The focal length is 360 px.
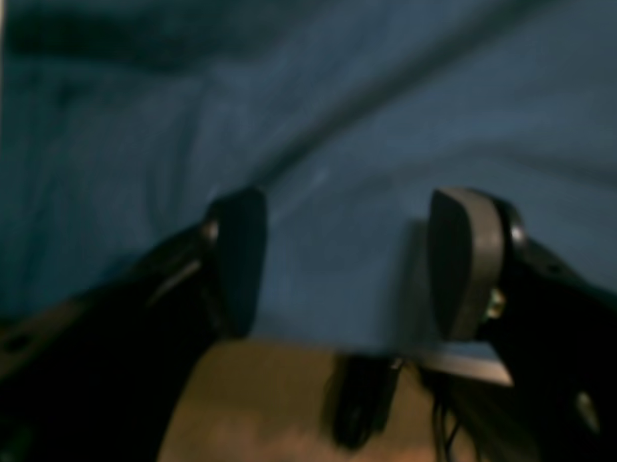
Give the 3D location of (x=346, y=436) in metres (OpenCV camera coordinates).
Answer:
(0.089, 0.480, 0.830)

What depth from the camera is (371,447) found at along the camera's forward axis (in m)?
0.830

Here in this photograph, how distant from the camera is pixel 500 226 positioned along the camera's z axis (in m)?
0.077

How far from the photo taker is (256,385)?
0.855 meters

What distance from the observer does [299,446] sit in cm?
86.8

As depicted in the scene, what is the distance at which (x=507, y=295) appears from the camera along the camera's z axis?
77 millimetres

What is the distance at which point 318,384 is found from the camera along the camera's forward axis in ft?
2.820

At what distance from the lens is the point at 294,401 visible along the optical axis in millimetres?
863

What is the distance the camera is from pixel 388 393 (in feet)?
2.658

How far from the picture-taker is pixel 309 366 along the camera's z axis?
2.812 ft

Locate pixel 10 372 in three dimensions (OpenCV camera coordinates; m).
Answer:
(-0.039, 0.019, 0.052)
